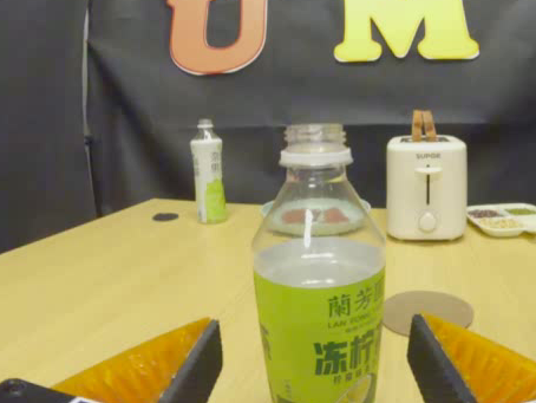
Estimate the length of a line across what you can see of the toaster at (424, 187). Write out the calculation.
Actual size ≈ 12.5 cm
Edges: (386, 187), (466, 187)
Size in pixels = 466 − 386 = 80 px
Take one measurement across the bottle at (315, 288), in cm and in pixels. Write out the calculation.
Actual size ≈ 5.5 cm
Edges: (255, 288), (383, 288)
Size in pixels = 383 − 255 = 128 px
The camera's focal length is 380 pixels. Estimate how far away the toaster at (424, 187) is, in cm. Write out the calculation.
Distance = focal length × actual size ÷ size in pixels = 380 × 12.5 ÷ 80 = 59.4 cm
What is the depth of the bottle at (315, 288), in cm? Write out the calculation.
Distance = focal length × actual size ÷ size in pixels = 380 × 5.5 ÷ 128 = 16.3 cm
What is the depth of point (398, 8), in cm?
80.9
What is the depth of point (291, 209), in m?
0.16
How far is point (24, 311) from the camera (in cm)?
29.7
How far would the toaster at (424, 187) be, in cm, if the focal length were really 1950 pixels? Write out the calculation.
Distance = focal length × actual size ÷ size in pixels = 1950 × 12.5 ÷ 80 = 304.7 cm
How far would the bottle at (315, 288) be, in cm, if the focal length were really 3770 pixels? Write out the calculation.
Distance = focal length × actual size ÷ size in pixels = 3770 × 5.5 ÷ 128 = 162.0 cm
